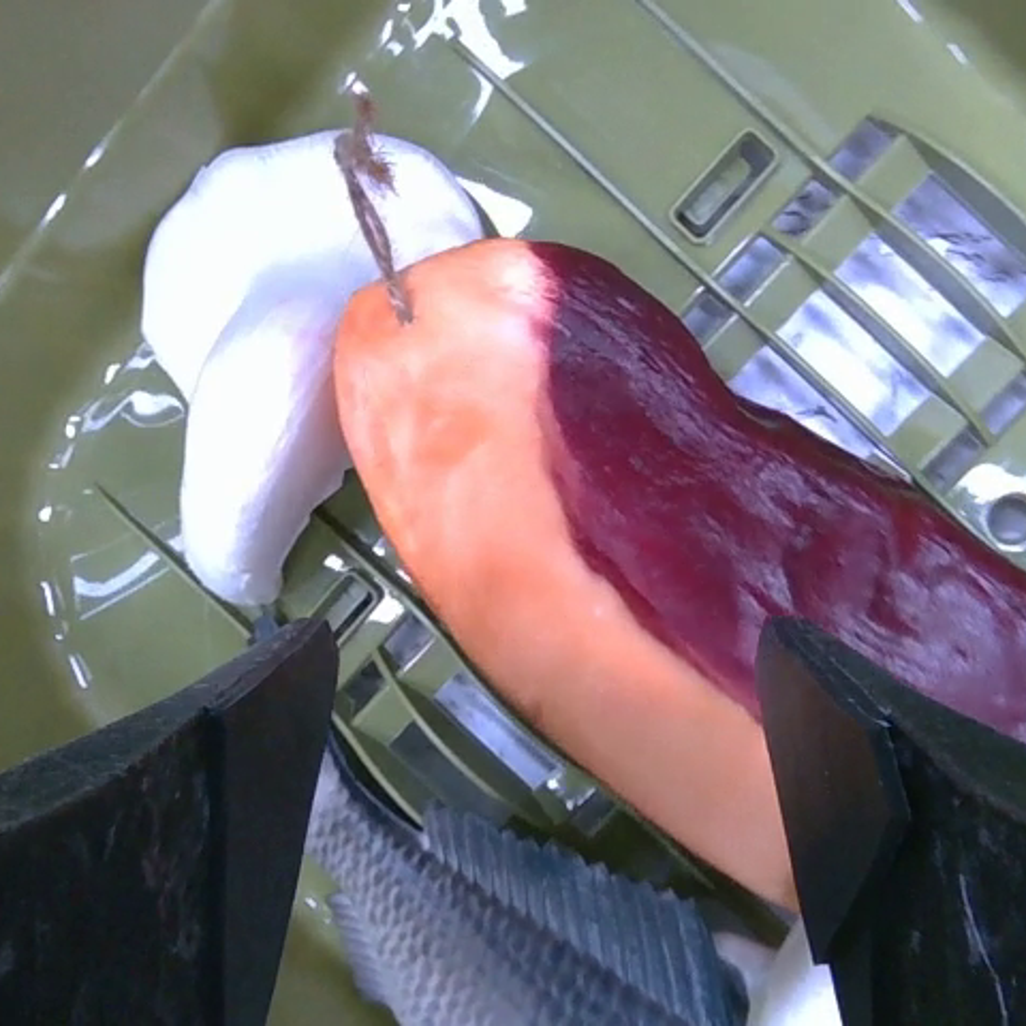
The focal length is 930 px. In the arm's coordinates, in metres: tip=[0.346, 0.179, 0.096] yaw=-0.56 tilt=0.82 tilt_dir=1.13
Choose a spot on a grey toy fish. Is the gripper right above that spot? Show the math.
Grey toy fish: pixel (499, 935)
Going straight down, the gripper lands at: (558, 621)
Offset right in the picture ≈ -0.017 m
Offset up in the picture ≈ -0.069 m
Picture right, in the arm's axes = (cos(yaw), sin(yaw)) = (cos(-0.56), sin(-0.56)) = (0.847, -0.531)
Picture up, in the arm's axes = (-sin(yaw), cos(yaw)) = (0.531, 0.847)
Move = offset right * picture right + offset up * picture up = -0.017 * (0.847, -0.531) + (-0.069) * (0.531, 0.847) = (-0.051, -0.049) m
Goal = tip + move = (0.346, 0.179) + (-0.051, -0.049) = (0.295, 0.130) m
Length of the move = sqrt((-0.051)^2 + (-0.049)^2) = 0.071 m
Lined up (within 0.02 m)? 0.071 >= 0.02, so no
